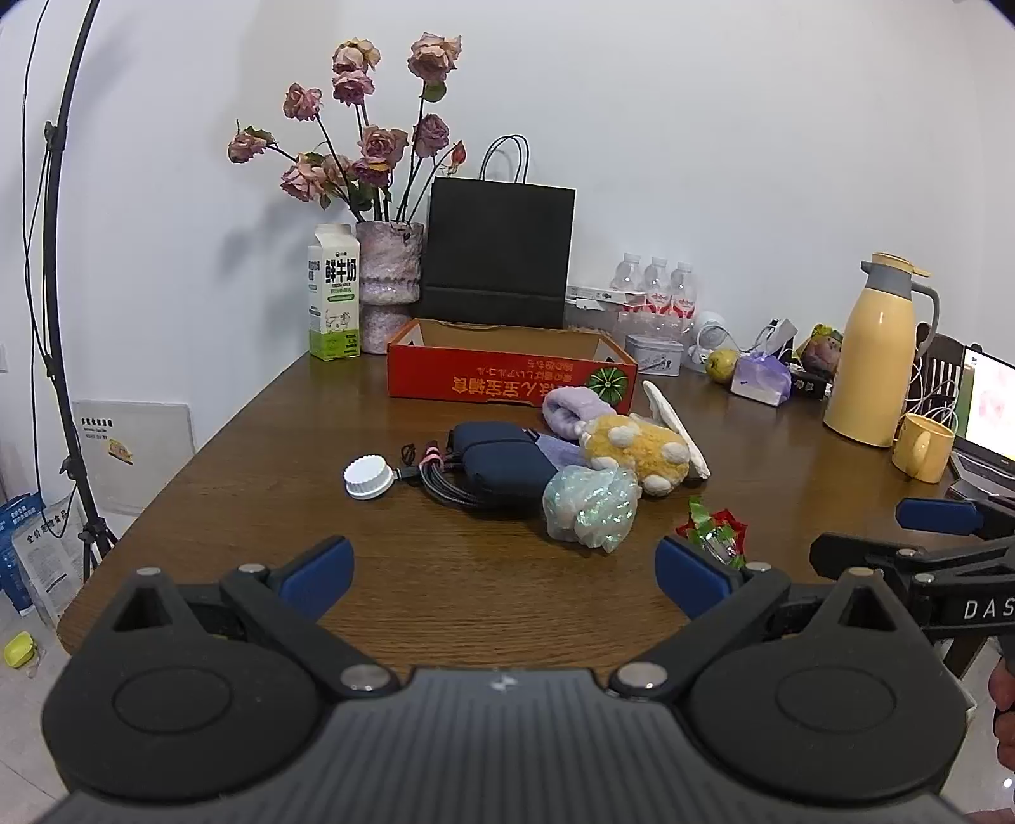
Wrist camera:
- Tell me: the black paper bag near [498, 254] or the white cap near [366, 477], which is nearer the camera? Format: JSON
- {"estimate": "white cap"}
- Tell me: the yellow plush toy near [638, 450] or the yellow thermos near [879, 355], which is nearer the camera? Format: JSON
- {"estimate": "yellow plush toy"}
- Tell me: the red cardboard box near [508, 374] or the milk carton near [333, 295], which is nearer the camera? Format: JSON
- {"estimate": "red cardboard box"}
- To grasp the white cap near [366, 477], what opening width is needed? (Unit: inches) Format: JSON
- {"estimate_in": 1.6}
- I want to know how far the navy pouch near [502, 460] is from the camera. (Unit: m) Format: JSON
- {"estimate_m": 0.370}
